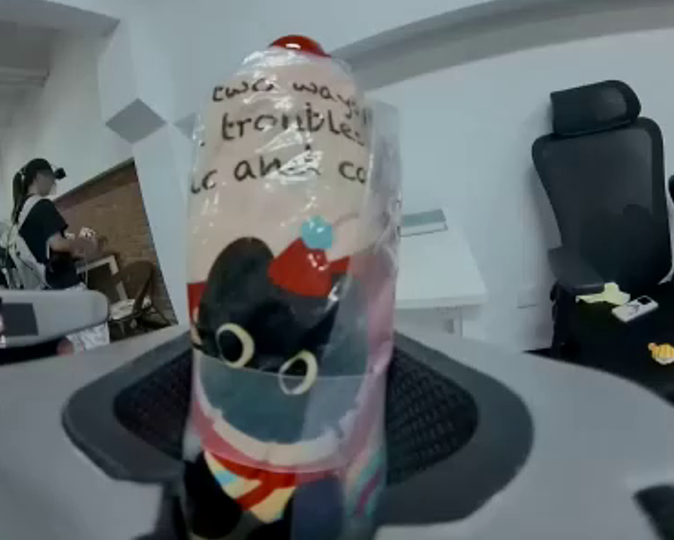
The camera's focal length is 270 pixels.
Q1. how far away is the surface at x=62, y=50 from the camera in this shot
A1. 49.8 in

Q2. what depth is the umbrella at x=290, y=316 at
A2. 3.0 in

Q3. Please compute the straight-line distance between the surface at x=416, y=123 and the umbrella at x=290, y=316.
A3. 43.0 in

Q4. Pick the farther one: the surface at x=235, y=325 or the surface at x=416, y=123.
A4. The surface at x=416, y=123

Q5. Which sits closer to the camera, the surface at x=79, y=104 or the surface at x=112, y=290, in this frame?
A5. The surface at x=79, y=104

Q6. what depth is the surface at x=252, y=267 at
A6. 2.9 in

